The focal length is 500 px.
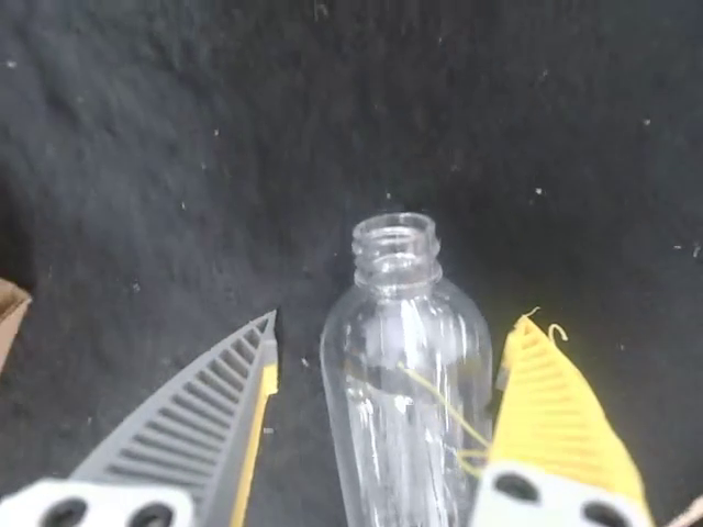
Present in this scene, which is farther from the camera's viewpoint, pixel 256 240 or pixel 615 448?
pixel 256 240

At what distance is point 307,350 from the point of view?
154 millimetres

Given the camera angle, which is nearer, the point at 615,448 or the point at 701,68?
the point at 615,448

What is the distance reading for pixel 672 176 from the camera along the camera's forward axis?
13.2 centimetres

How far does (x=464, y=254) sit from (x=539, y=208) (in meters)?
0.023

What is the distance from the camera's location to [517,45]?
122 mm

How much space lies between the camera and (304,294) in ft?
0.482

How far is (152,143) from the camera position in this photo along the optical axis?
5.35 inches

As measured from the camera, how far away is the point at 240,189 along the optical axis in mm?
138

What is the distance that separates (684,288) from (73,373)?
0.607 ft

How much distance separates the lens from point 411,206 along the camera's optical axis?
0.136 m

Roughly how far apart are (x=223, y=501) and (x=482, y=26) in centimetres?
11.6

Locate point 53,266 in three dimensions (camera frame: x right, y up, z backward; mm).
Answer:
(-84, -2, -147)

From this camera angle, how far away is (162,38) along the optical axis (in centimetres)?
12.5

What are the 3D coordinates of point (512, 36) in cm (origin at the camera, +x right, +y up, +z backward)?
(4.2, 5.3, -12.1)

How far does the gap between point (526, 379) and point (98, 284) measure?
4.75 inches

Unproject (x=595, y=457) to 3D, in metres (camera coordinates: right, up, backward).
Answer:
(0.042, -0.033, -0.083)

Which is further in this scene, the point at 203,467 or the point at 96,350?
the point at 96,350

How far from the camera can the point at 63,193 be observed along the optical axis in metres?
0.141

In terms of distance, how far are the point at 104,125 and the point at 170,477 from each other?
0.313ft

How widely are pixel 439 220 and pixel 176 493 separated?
3.66 inches
